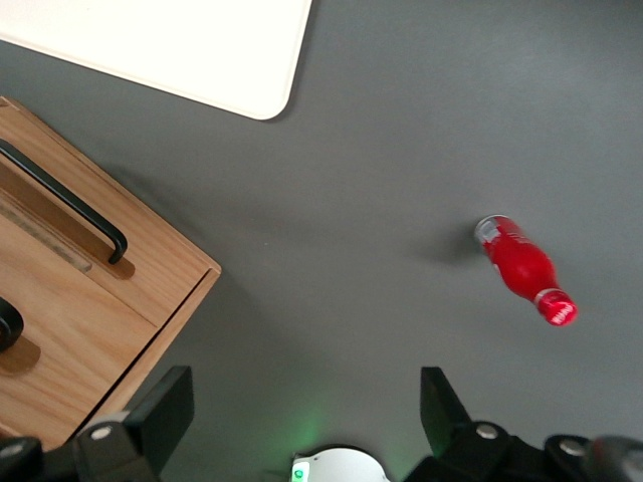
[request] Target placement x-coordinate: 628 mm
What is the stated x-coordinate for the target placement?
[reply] The stated target placement x-coordinate is 628 mm.
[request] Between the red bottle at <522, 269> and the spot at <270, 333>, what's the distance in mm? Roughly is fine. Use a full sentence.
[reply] Measured point to point, the red bottle at <522, 269> and the spot at <270, 333> are 371 millimetres apart.
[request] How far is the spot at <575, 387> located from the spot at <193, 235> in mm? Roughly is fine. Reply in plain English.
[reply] Straight-line distance, the spot at <575, 387> to the spot at <193, 235>: 623 millimetres.
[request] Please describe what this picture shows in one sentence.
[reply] The picture shows a grey surface with a small red bottle lying on it, a wooden cabinet with black handles on the left, part of a white panel at the top, and black gripper parts along the bottom edge.
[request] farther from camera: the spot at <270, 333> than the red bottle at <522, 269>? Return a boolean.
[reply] true
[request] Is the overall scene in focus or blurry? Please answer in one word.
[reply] Focused
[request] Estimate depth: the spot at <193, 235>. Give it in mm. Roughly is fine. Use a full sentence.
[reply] The camera is separated from the spot at <193, 235> by 542 millimetres.
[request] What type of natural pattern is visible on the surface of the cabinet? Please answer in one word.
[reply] Woodgrain
